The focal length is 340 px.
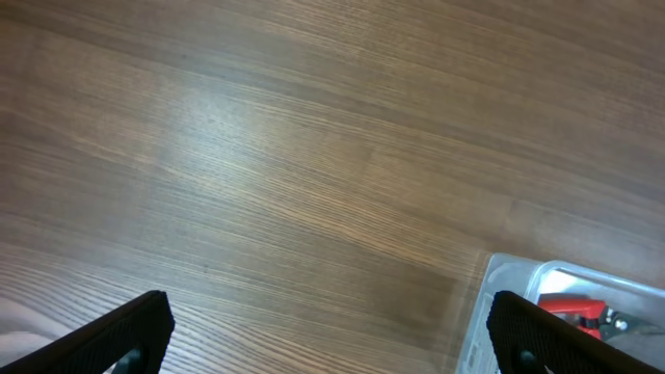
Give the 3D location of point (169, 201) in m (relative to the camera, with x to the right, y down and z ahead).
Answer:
(-0.171, 0.013, 0.350)

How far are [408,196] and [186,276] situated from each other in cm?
24.8

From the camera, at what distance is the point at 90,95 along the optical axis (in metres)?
0.348

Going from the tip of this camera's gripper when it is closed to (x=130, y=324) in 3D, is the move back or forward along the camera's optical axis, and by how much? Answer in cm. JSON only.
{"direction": "back", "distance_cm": 1.8}

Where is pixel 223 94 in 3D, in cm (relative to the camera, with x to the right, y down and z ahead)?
(-11.5, -9.9, 35.2)

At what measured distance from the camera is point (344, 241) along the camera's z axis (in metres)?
0.356

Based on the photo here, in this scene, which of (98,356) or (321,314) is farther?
(321,314)

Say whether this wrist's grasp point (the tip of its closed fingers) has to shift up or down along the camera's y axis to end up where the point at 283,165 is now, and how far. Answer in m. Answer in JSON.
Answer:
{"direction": "up", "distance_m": 0.057}

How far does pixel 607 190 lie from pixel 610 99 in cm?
10.0

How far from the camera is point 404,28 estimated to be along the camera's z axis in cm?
35.8

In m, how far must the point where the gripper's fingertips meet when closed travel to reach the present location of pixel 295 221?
0.262

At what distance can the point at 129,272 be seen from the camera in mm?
349

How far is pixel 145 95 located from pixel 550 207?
447 mm

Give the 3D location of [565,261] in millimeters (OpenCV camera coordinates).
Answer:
(253, 80, 364)

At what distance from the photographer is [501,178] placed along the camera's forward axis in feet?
1.187

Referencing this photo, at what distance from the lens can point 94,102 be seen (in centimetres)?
34.8

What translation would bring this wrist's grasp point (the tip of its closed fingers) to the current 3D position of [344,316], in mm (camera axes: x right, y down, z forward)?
(12, 102, 261)

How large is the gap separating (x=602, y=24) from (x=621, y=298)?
0.301m

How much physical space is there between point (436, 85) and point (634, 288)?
31.0cm

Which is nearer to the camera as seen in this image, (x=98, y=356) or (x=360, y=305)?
(x=98, y=356)

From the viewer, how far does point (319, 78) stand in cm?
35.5

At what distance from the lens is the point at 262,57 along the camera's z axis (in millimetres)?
353

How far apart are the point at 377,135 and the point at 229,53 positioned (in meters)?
0.178

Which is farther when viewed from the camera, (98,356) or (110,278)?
(110,278)

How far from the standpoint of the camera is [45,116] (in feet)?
1.135
